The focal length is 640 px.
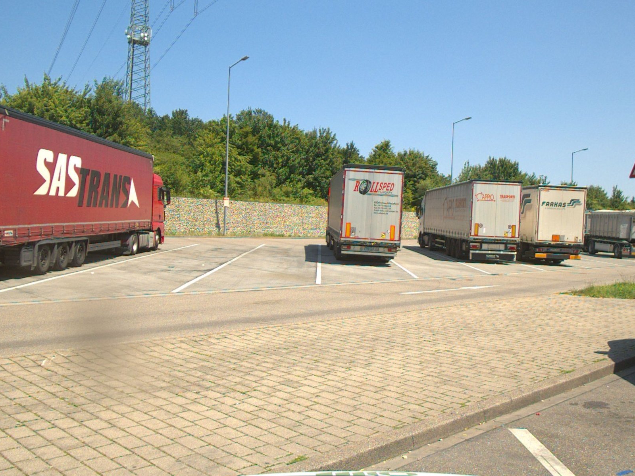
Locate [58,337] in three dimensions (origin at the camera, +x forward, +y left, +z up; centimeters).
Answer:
(871, 348, -127)

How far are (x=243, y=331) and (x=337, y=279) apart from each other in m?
12.1

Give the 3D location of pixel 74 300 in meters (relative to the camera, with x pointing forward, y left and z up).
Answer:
(13.67, 5.14, -1.25)

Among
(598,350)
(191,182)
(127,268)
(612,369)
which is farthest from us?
(191,182)

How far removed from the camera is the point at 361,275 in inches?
869

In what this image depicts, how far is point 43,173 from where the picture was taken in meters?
17.3

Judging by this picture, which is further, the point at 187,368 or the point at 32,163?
the point at 32,163

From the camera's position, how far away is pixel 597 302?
44.4 feet

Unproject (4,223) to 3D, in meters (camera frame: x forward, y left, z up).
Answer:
(15.32, 7.39, 0.32)

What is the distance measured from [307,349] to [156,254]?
2120 cm

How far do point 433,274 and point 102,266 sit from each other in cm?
1174

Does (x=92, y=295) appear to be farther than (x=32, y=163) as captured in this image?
No

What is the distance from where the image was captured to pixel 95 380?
5888 millimetres

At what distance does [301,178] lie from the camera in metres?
58.7

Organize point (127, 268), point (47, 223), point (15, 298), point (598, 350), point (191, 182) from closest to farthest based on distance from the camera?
1. point (598, 350)
2. point (15, 298)
3. point (47, 223)
4. point (127, 268)
5. point (191, 182)

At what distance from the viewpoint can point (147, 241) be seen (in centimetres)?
2805

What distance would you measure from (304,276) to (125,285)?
20.9 feet

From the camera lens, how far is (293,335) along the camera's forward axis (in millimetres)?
8495

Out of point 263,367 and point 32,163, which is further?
point 32,163

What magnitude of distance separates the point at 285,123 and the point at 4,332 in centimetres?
5187

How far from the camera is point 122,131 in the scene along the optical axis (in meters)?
44.9

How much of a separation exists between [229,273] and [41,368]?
14.5m

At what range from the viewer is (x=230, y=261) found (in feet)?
83.1
